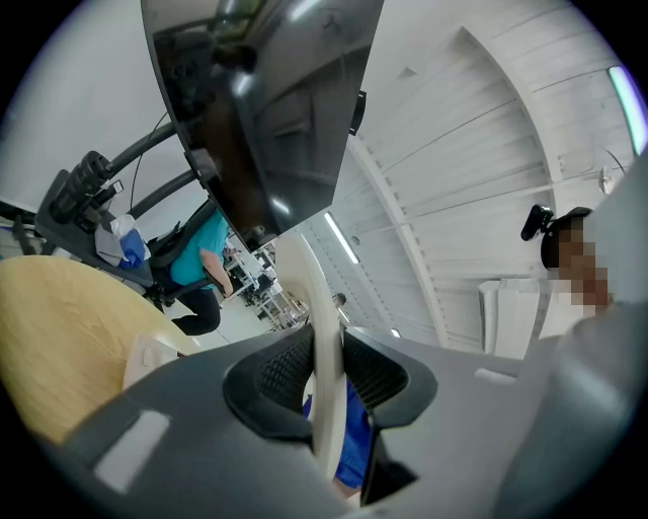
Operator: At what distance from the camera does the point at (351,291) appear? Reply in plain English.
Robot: 4.94 meters from the camera.
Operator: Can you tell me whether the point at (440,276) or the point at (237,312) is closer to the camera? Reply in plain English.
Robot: the point at (440,276)
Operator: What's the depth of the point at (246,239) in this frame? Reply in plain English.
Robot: Depth: 0.79 meters.
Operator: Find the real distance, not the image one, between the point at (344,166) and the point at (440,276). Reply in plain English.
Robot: Somewhere around 2.34 meters.
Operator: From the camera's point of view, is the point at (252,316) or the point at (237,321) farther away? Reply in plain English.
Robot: The point at (252,316).
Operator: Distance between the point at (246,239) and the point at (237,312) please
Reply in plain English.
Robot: approx 2.88 meters
